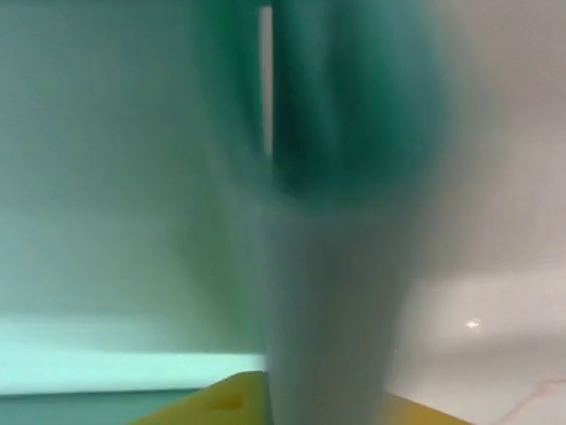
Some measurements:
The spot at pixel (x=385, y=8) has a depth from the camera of 3.4 inches.
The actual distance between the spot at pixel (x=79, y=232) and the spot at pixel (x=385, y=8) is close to 2.5 inches.
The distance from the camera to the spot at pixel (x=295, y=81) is 3.6 inches.
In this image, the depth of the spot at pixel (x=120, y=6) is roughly 3.4 inches.
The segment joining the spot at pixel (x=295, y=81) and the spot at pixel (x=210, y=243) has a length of 1.3 inches.
